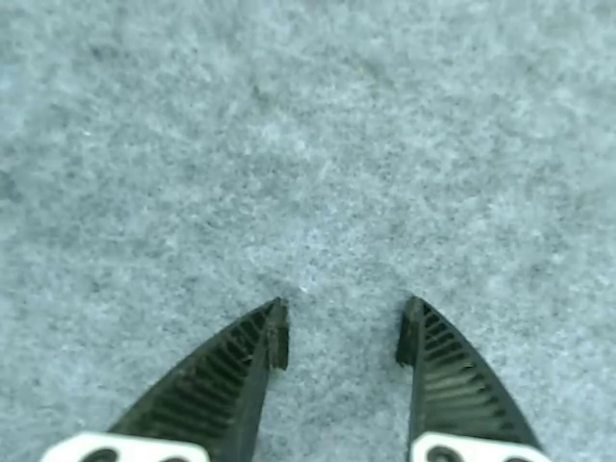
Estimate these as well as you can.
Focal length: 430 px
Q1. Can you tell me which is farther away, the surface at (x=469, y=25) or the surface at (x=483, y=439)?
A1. The surface at (x=469, y=25).

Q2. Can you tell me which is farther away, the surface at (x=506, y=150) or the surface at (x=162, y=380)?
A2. The surface at (x=506, y=150).

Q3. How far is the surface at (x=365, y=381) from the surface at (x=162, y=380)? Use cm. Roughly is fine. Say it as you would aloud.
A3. Six centimetres.

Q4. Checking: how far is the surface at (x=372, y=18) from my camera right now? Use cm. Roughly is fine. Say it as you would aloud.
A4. Eleven centimetres.

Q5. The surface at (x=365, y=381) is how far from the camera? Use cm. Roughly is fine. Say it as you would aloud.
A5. Twelve centimetres.

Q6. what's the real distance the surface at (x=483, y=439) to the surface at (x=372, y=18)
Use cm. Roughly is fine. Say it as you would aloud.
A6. Ten centimetres.

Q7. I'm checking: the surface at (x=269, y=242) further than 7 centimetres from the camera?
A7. Yes.

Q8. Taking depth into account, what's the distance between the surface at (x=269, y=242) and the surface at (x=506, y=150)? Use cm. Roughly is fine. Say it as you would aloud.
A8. Seven centimetres.

